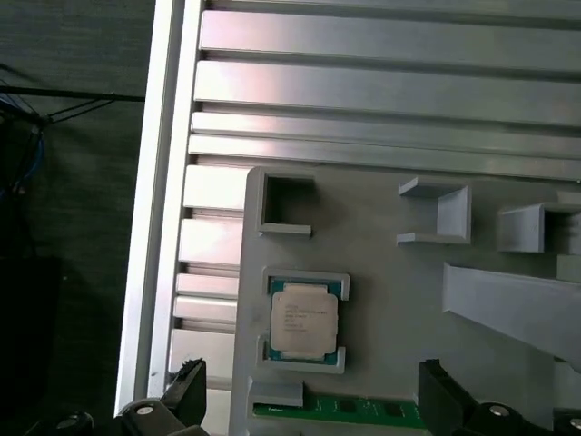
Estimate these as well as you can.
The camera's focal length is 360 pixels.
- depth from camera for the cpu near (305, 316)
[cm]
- Roughly 23.4cm
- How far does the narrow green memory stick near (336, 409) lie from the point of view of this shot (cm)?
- Roughly 22.8cm
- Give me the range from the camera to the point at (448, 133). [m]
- Roughly 0.260m
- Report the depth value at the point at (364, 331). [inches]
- Roughly 9.7in
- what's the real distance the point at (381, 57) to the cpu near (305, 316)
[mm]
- Roughly 193mm
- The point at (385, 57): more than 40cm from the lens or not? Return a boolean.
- False
